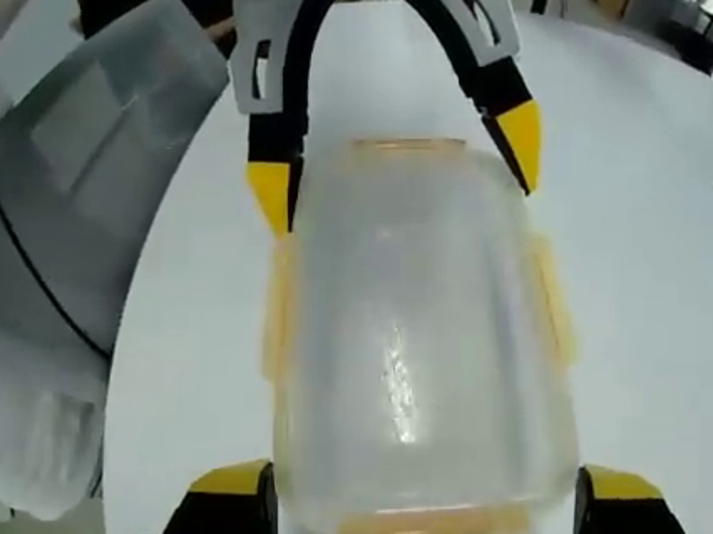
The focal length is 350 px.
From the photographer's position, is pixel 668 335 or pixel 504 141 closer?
pixel 504 141

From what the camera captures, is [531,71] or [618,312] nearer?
[618,312]

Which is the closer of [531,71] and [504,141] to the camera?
[504,141]

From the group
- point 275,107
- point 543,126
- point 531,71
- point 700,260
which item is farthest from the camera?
point 531,71

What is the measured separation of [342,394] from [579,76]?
48.4cm

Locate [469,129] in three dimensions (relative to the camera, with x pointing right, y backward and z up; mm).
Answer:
(95, -290, 126)

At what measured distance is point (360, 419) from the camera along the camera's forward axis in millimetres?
147

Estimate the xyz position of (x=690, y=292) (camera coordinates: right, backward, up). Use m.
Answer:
(0.257, -0.185, -0.010)

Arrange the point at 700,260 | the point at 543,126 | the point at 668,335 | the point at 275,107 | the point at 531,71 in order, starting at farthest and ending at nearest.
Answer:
the point at 531,71 > the point at 543,126 > the point at 700,260 > the point at 668,335 > the point at 275,107

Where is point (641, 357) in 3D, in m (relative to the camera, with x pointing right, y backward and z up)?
(0.181, -0.167, -0.054)

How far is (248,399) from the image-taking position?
0.187m

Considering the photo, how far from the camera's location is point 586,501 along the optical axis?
0.212ft

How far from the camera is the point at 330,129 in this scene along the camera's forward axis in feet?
1.004

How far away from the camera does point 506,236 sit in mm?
189

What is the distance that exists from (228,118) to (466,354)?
0.339 m

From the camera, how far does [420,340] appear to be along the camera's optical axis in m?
0.164

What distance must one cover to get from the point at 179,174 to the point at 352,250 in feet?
0.714

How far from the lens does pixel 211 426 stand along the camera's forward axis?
0.180 m

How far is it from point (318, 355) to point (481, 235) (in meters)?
0.111

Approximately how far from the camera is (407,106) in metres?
0.316

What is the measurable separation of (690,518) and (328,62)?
21.99 inches

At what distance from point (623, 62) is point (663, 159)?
303 mm

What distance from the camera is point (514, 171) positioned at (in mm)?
156
